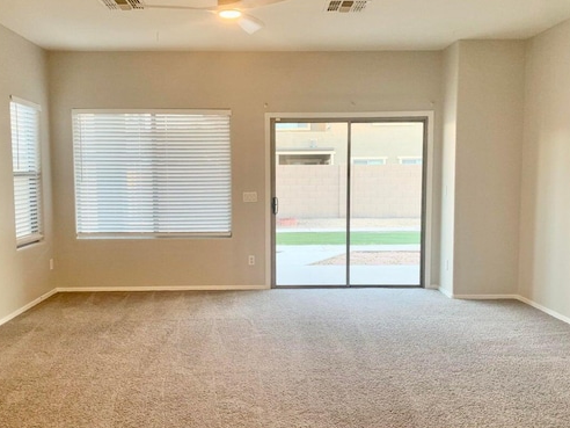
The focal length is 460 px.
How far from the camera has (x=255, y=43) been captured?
506cm

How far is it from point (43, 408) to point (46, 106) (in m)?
3.78

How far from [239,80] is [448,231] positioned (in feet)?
9.89

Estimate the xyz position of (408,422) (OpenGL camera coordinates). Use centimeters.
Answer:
(69, -117, -257)

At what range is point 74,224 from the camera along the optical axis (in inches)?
213

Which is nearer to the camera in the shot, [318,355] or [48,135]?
[318,355]

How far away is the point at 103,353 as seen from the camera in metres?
3.52

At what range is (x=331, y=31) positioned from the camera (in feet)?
15.4

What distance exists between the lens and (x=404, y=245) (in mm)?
7094

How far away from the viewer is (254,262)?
5.60 meters

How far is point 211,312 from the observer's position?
4622mm

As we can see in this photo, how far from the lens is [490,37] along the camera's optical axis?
5001mm

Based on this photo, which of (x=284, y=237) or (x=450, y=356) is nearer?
(x=450, y=356)

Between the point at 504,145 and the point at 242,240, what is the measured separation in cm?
314

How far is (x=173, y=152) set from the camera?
546 centimetres

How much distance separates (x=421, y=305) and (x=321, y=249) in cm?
236

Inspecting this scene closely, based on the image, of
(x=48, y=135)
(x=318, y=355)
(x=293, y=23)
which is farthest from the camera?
(x=48, y=135)

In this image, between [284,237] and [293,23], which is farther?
[284,237]

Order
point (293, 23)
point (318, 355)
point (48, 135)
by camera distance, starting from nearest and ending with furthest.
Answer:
point (318, 355), point (293, 23), point (48, 135)

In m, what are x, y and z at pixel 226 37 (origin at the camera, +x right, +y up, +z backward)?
(-0.62, 1.85, -4.80)

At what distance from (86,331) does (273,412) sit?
7.25 feet

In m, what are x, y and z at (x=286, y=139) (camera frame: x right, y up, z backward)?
(0.01, 0.90, -5.61)

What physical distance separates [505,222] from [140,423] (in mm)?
4388
